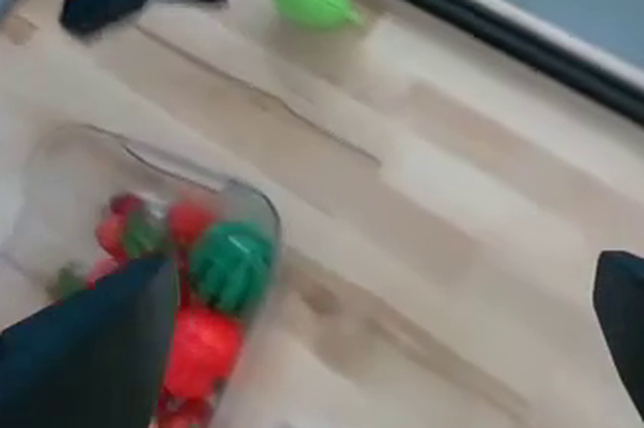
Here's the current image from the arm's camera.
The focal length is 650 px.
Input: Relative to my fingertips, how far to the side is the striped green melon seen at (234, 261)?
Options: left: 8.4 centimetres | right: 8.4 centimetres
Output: left: 8.4 centimetres
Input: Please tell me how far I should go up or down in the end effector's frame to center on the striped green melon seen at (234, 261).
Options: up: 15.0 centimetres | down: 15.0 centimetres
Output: down: 15.0 centimetres
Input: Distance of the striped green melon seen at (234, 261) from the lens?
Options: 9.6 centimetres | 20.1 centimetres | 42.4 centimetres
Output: 42.4 centimetres
